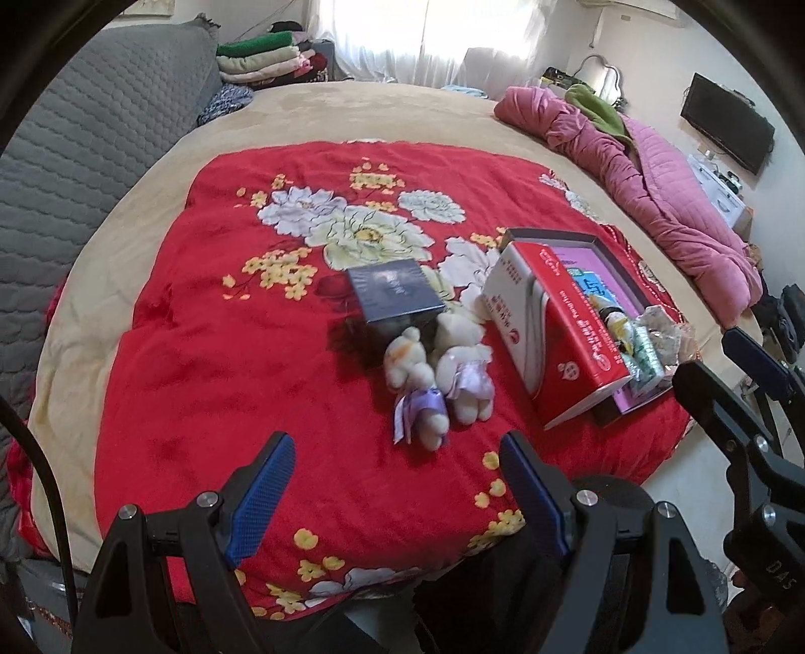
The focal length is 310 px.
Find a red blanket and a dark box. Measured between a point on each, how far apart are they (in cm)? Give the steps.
Red blanket: at (239, 348), depth ≈ 27.9 cm
Dark box: at (395, 294), depth ≈ 27.4 cm
Offset across the image ≈ 16.3 cm
Depth offset = 27.9 - 27.4 = 0.5 cm
Distance = √(offset across the image² + depth offset²) = √(16.3² + 0.5²) = 16.3 cm
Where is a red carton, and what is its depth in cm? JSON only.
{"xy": [568, 361], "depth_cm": 24.1}
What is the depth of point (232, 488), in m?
0.08
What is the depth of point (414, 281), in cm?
28.6
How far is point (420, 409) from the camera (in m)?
0.23
